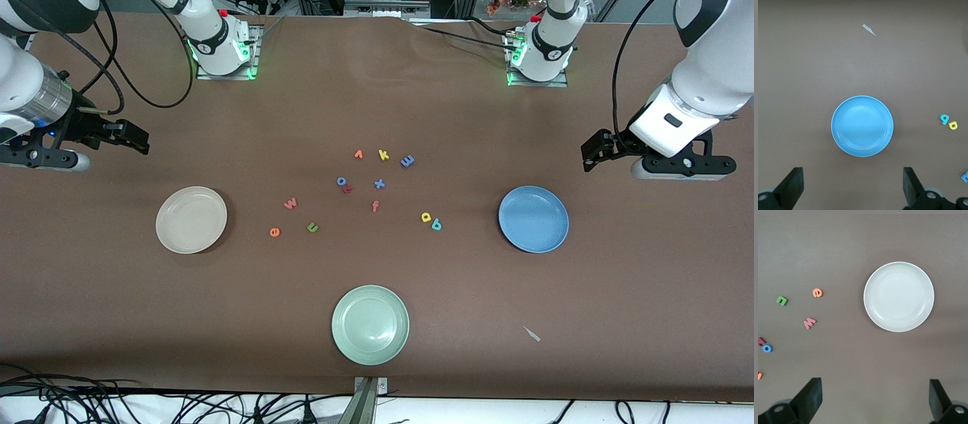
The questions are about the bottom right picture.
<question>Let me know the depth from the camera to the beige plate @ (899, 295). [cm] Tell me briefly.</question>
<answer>53 centimeters, roughly.</answer>
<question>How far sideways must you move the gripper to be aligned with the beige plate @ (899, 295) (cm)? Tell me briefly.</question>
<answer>That's 4 centimeters to the right.</answer>
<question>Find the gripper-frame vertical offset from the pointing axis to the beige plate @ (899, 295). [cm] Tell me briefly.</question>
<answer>The beige plate @ (899, 295) is 8 centimeters up.</answer>
